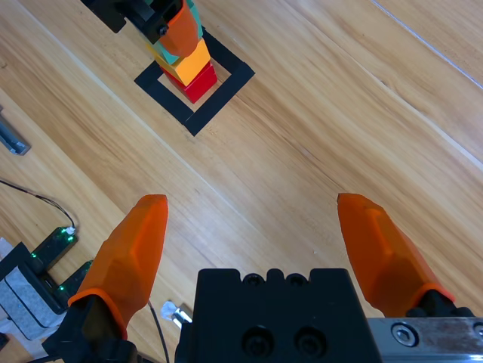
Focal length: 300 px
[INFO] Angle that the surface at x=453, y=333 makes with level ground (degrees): 52°
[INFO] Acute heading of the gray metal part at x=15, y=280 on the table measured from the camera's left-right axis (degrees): 42°
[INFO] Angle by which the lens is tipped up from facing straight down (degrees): 7°
